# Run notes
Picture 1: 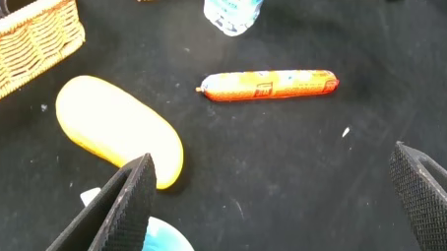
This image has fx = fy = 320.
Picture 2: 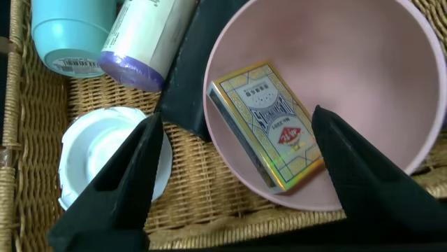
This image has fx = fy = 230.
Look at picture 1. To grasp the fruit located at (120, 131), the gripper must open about 5.5 centimetres.
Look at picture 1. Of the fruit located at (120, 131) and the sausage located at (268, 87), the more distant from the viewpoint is the sausage.
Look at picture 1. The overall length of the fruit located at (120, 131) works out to 11.3 centimetres.
